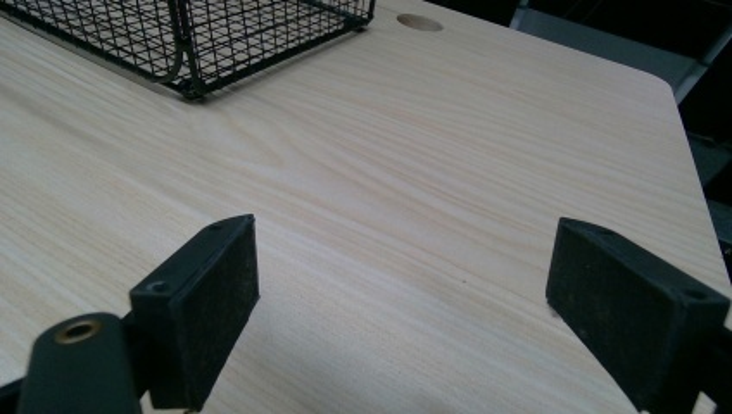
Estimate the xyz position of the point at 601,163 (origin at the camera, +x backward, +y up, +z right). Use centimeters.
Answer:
(-23.8, 2.8, 15.1)

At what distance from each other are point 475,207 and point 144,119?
0.178 metres

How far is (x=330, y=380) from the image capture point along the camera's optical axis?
0.383 feet

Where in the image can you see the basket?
(197, 42)

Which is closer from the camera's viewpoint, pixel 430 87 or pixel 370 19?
pixel 430 87

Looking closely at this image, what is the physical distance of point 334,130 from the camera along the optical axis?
0.217 m

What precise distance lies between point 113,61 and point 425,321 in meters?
0.233

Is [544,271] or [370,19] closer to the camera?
[544,271]

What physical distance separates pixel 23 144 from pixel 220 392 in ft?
0.502

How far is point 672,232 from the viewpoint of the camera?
198 millimetres

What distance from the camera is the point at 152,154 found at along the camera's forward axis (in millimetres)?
179

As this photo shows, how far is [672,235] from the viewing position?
19.6 cm

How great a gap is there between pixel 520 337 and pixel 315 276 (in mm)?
80

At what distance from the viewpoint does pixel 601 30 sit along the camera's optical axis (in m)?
1.506

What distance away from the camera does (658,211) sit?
210mm

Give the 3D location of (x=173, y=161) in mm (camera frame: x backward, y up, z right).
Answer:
(-177, 21, -91)

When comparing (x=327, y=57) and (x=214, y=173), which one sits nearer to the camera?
(x=214, y=173)

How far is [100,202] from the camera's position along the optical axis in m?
0.152
